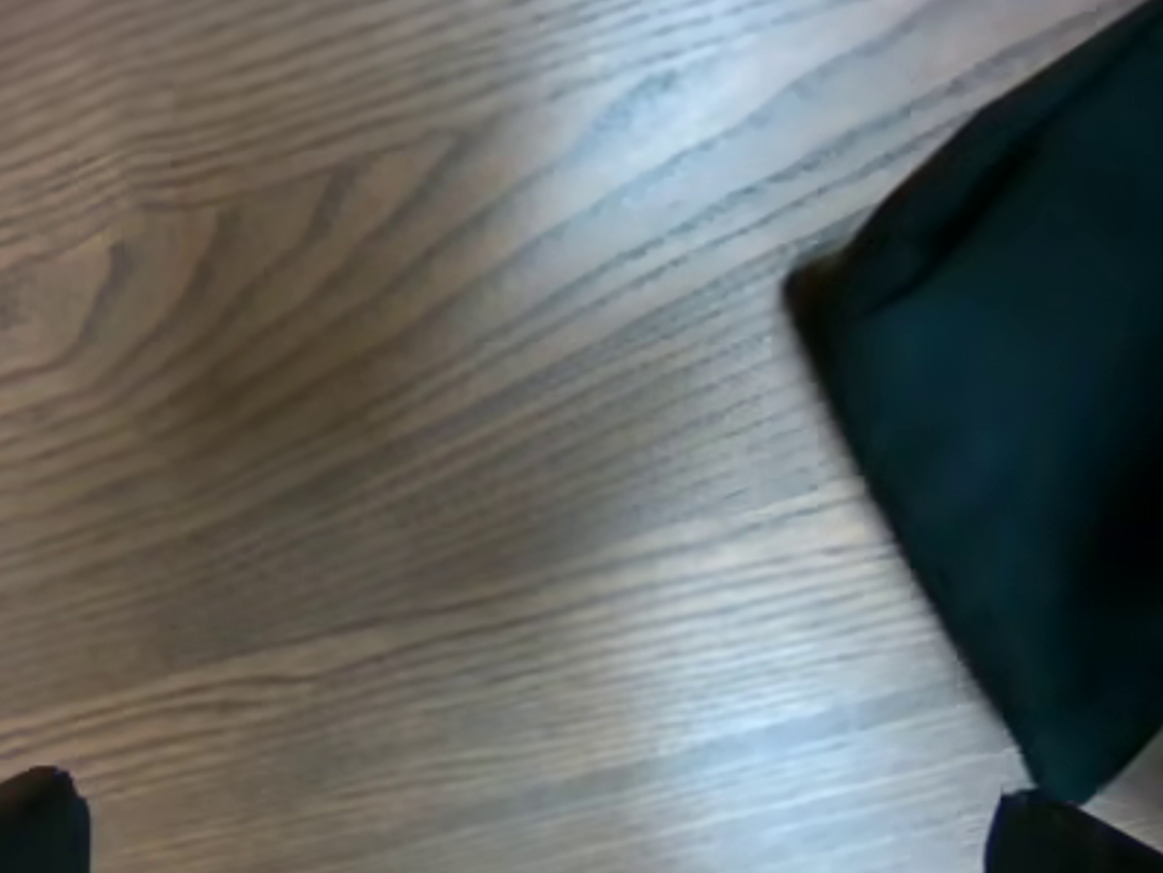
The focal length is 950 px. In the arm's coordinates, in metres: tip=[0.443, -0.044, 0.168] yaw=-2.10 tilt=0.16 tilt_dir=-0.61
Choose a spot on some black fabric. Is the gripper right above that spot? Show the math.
Black fabric: pixel (1129, 326)
Spot straight below the gripper: (533, 426)
Offset right in the picture ≈ 0.160 m
Offset up in the picture ≈ 0.029 m
Picture right, in the arm's axes = (cos(yaw), sin(yaw)) = (cos(-2.10), sin(-2.10)) = (-0.505, -0.863)
Picture up, in the arm's axes = (-sin(yaw), cos(yaw)) = (0.863, -0.505)
Move = offset right · picture right + offset up · picture up = 0.160 · (-0.505, -0.863) + 0.029 · (0.863, -0.505) = (-0.056, -0.153) m
Target = tip + move = (0.443, -0.044) + (-0.056, -0.153) = (0.387, -0.197) m
Distance to move = √((-0.056)² + (-0.153)²) = 0.163 m
Lined up (within 0.02 m)? 0.163 ≥ 0.02, so no
